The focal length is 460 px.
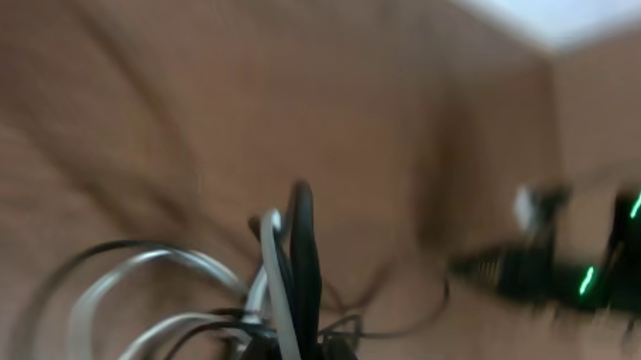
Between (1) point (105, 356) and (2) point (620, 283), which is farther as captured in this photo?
(2) point (620, 283)

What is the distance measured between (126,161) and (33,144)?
6.3 cm

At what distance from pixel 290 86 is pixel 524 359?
59.2 centimetres

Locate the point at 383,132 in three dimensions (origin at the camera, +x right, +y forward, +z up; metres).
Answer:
(0.075, 0.566, 0.058)

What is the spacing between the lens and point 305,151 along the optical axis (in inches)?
18.55

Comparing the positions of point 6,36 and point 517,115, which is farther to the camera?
point 517,115

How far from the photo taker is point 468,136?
0.709 m

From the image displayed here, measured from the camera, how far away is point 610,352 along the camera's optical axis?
0.877 m

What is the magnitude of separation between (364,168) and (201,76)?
8.55 inches

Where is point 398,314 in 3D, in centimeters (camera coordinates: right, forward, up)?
(9.1, 53.7, -15.8)

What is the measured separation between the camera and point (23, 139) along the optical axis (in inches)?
11.67

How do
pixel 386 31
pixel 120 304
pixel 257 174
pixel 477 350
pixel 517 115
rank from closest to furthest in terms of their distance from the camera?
1. pixel 120 304
2. pixel 257 174
3. pixel 386 31
4. pixel 477 350
5. pixel 517 115

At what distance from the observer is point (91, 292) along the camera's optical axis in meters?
0.311

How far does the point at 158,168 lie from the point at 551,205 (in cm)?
40.0

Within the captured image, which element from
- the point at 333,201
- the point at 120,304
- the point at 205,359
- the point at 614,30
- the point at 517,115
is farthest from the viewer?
the point at 614,30

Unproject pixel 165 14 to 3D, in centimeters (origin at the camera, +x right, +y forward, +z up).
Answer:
(-13.0, 38.4, 13.8)

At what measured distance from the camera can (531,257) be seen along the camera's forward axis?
1.504ft

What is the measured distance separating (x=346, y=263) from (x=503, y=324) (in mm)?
361

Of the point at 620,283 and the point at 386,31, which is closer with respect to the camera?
the point at 620,283

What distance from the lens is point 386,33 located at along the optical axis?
1.967 feet

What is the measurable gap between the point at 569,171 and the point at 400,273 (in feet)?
1.925

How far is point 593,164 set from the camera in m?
0.918

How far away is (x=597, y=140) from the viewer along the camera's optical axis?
91.7cm
